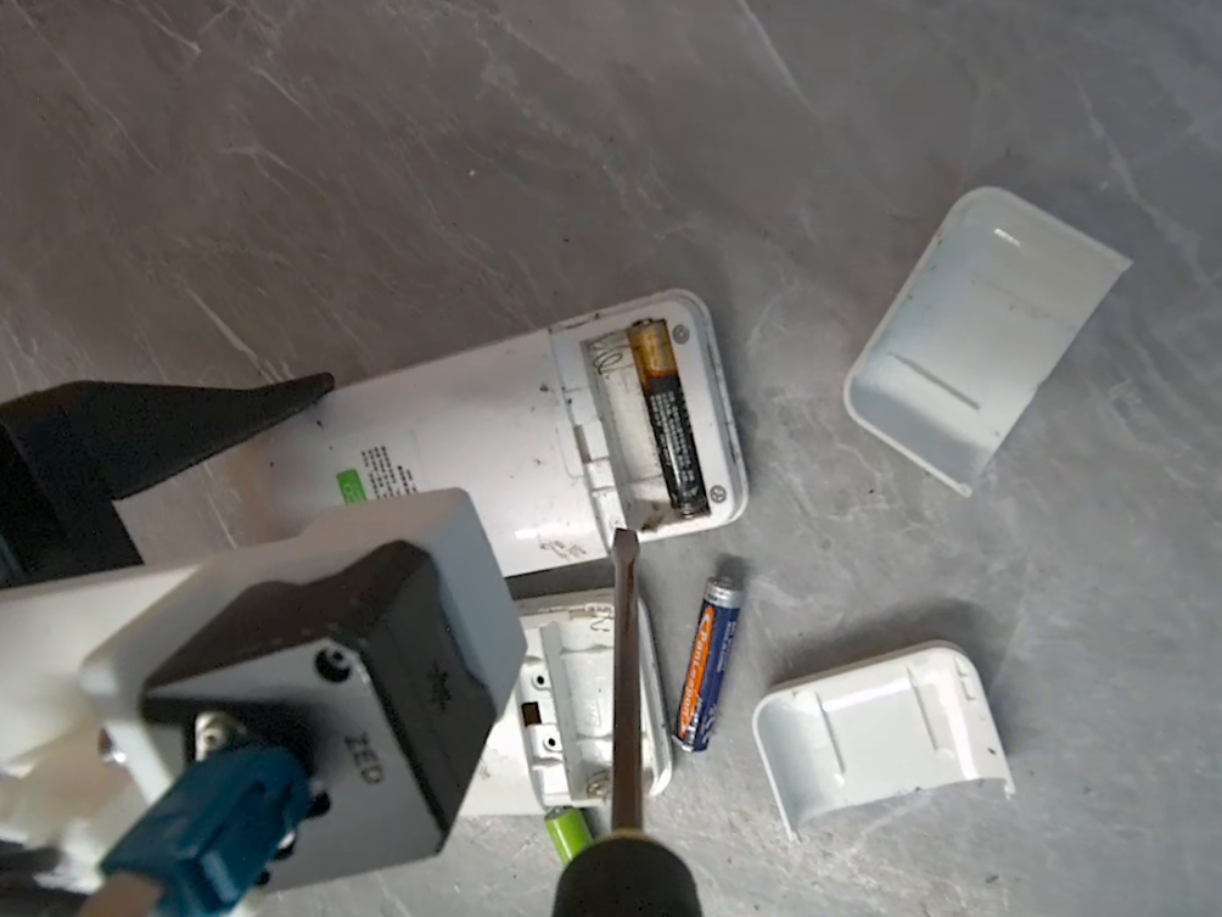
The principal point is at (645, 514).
**Roughly where is the blue-and-orange battery relative to the camera, in metres? Use x forward, y left, z up for the axes and give x, y, z.**
0.205, -0.024, -0.022

**Determine the vector, in metres, from the camera's origin to the white lid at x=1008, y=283, with components along x forward, y left, z up.**
0.185, -0.086, 0.047

